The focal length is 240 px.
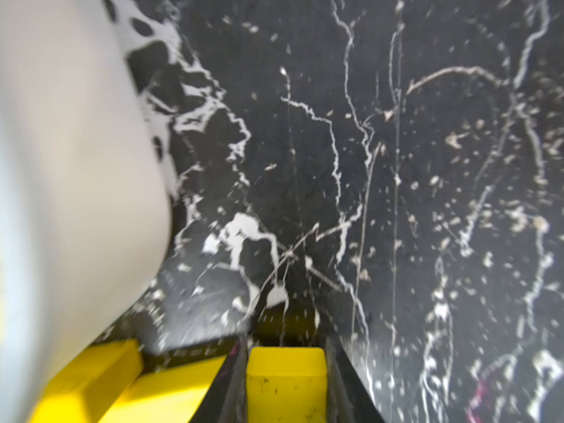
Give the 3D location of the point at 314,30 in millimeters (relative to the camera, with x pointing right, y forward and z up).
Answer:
(13, 92, 65)

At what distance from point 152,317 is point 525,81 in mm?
177

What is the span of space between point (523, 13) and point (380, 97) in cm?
5.8

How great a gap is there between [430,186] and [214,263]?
0.09m

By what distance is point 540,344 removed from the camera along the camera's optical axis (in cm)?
9.8

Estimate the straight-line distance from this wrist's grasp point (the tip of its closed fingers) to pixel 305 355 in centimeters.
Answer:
1.3

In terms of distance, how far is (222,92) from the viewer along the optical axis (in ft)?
0.31

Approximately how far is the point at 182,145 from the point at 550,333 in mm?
172

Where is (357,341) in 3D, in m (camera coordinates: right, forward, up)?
(0.033, 0.102, -0.053)

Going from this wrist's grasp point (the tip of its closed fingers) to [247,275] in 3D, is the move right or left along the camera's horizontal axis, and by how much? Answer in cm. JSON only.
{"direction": "left", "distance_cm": 1.8}

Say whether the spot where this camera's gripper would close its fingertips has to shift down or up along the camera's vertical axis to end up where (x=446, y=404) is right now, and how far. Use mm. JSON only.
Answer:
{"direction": "down", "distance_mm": 29}

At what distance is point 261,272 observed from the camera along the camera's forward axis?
0.332ft

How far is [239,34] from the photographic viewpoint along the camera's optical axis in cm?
9.3

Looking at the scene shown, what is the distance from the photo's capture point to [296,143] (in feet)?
0.32

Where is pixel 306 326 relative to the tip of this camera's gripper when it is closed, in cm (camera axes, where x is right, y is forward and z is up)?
(0.7, 0.8, 0.5)

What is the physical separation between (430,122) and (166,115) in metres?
0.10

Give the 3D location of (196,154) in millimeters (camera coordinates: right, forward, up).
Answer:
(-35, 98, 21)

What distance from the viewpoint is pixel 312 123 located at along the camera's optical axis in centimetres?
9.5

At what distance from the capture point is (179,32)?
94mm

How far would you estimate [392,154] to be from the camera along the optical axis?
0.09 m

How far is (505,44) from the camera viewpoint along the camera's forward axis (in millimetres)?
88

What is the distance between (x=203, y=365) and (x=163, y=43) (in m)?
0.12
